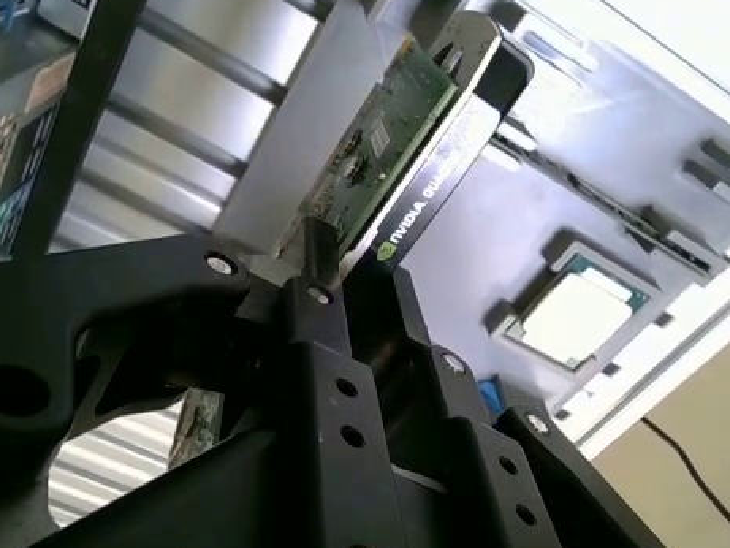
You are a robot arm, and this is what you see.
Operator: distance camera point (186, 81)
(in cm) Roughly is fine. Tell me briefly.
Robot: Measured from the camera, point (186, 81) is 26 cm away.
Operator: Which would the camera see as farther away: point (404, 289) or point (566, 26)? Tell me briefly.
Robot: Of point (404, 289) and point (566, 26), the one farther from the camera is point (566, 26).
Operator: What is the distance between the camera and point (165, 487) (cm)? Roughly is fine. Tell me briefly.
Robot: Point (165, 487) lies at roughly 7 cm from the camera.
Operator: I wonder if point (486, 168) is further away from the camera than point (523, 73).
Robot: Yes.
Operator: Quick one: depth of point (114, 186) (cm)? Roughly is fine. Tell me briefly.
Robot: The camera is separated from point (114, 186) by 29 cm.
Operator: Length of the straight line joining point (566, 26) and point (486, 168) (cm)? Roughly is fine. Tell me briefly.
Robot: The direct distance between point (566, 26) and point (486, 168) works out to 6 cm.
